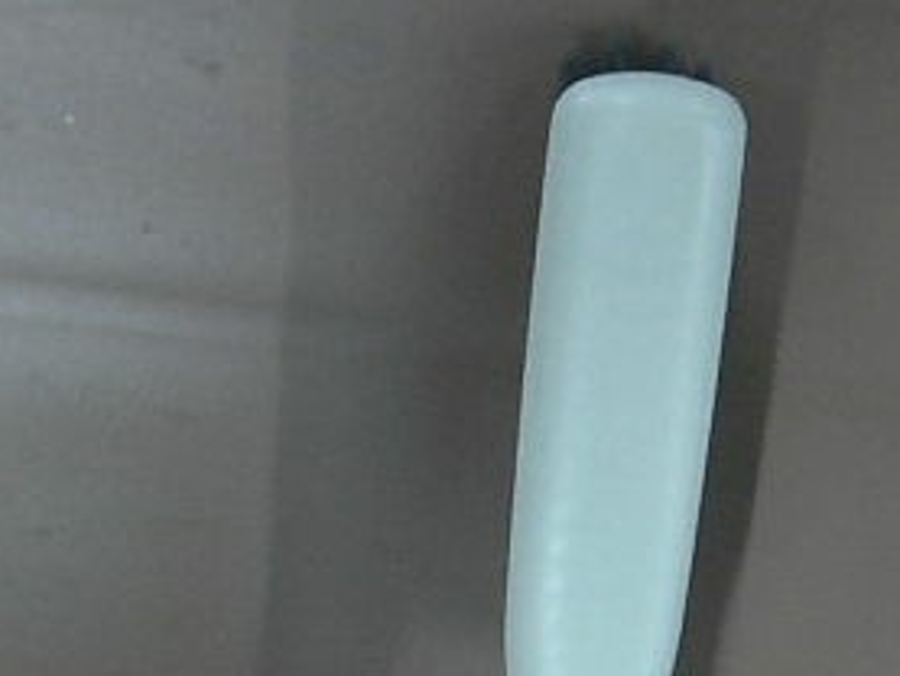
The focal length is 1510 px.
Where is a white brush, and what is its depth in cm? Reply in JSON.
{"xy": [644, 144], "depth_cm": 28.8}
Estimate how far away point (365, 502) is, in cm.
37.1
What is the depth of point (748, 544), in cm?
37.0
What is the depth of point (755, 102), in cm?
34.2
